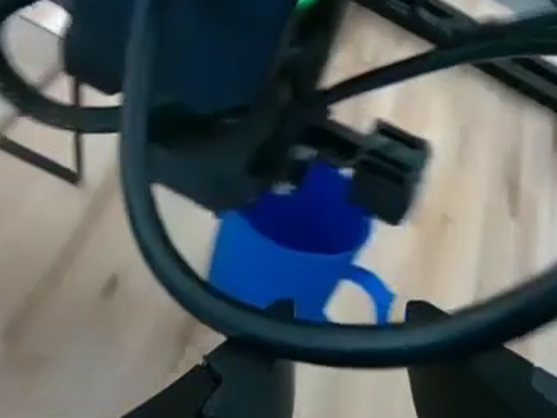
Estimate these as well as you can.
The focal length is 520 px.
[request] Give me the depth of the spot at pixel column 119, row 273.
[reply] about 0.409 m
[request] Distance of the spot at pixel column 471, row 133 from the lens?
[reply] about 0.626 m
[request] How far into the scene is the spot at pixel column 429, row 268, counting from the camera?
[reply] about 0.504 m
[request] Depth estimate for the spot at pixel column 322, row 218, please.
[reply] about 0.299 m
